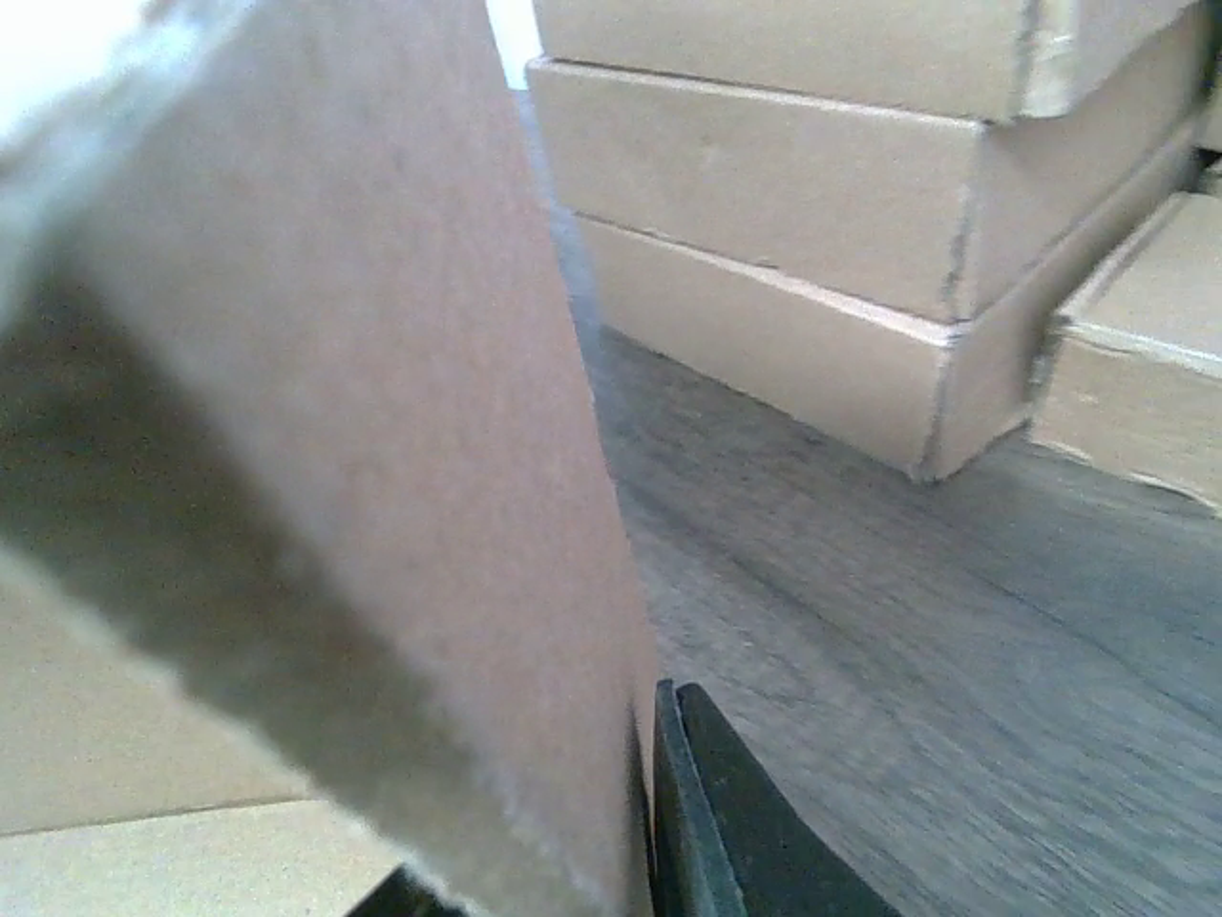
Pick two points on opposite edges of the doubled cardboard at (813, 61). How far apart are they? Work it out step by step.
Real span ≈ 16.8 cm
Endpoints: (579, 61), (1121, 61)
Span in pixels = 1121 - 579 = 542 px
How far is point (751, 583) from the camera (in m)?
0.25
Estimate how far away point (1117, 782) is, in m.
0.18
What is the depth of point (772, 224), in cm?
25.1
